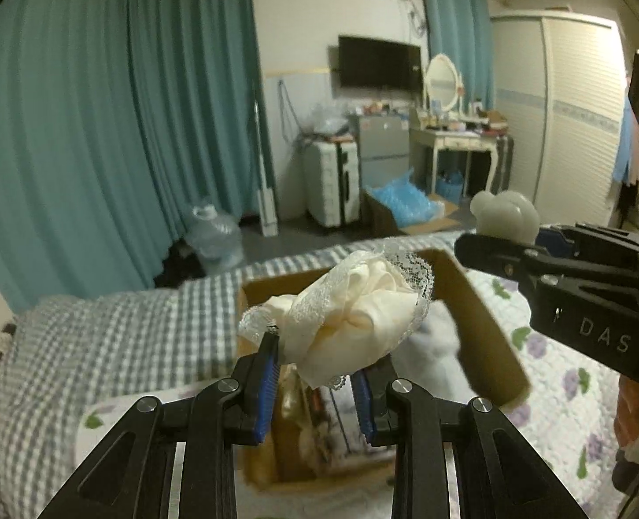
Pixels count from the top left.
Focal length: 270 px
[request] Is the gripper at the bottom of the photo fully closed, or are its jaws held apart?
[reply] Held apart, around a cream fabric item
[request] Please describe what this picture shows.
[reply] A black gripper holds a cream, lace-trimmed fabric item above an open cardboard box on a bed, in a bedroom with teal curtains, a wall-mounted television, a dressing table and a white wardrobe.
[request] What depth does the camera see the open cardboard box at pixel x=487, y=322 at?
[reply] Roughly 0.22 m.
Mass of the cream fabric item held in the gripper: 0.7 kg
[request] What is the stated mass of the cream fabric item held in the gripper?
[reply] 0.7 kg
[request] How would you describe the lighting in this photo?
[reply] Indoor and somewhat dim
